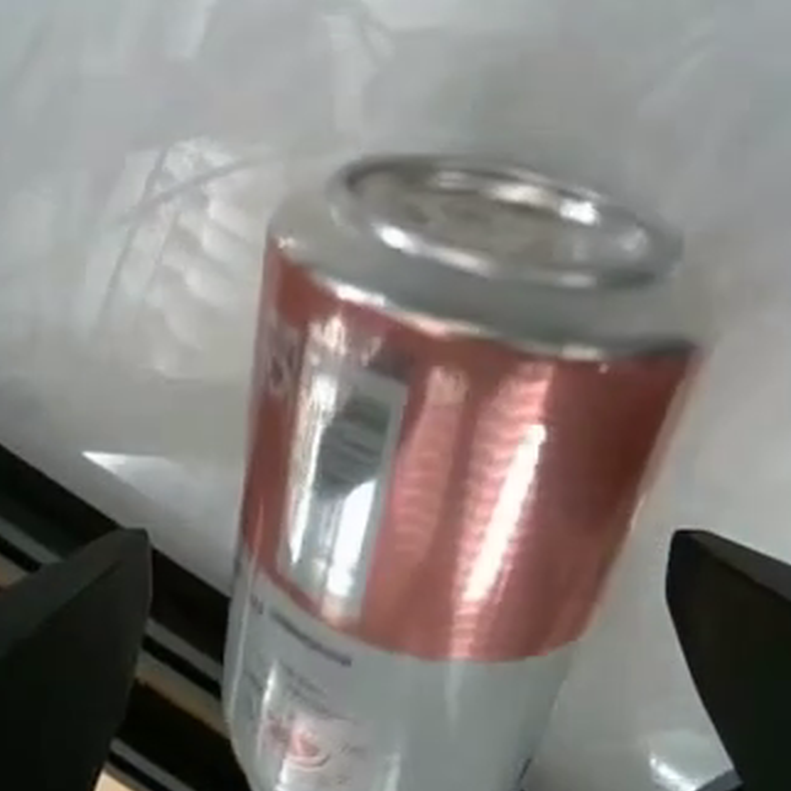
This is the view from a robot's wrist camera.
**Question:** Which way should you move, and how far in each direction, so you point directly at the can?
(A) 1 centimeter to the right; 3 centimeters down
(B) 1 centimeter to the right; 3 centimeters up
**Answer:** B

